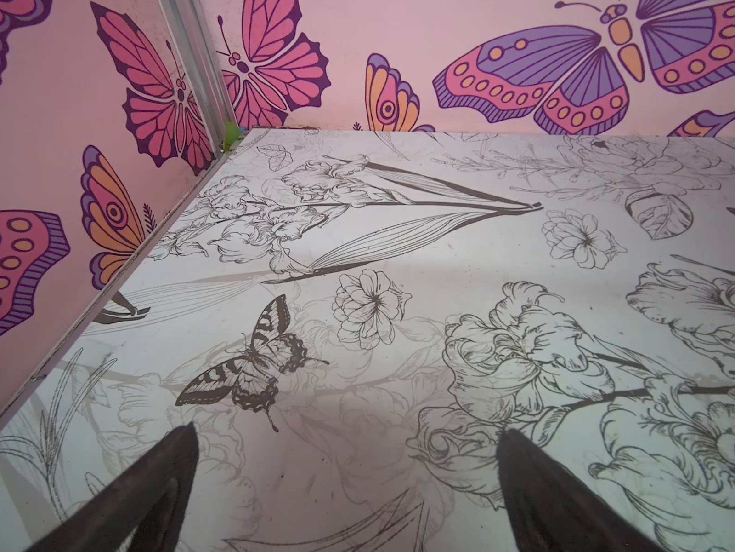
> How far is point column 295, row 510 from me, looking through this camera in mm? Reply in plain English.
About 147 millimetres from the camera.
> Compute the norm of the vector from point column 190, row 292 to point column 574, row 445. Report lengths in mm. Reply in plain English.
~260 millimetres
> Camera-to-point column 326, row 168 range in mm? Reply in plain English.
It's about 340 millimetres away.
> Depth-wise, which is further back, point column 648, row 330 or point column 574, row 445? Reply in plain English.
The farther one is point column 648, row 330.
> Which is the far one, point column 490, row 416 or point column 190, row 292? Reply in plain English.
Point column 190, row 292 is more distant.
> At what distance from the camera does point column 25, row 406 appear in mm? Reply in plain English.
About 177 millimetres.
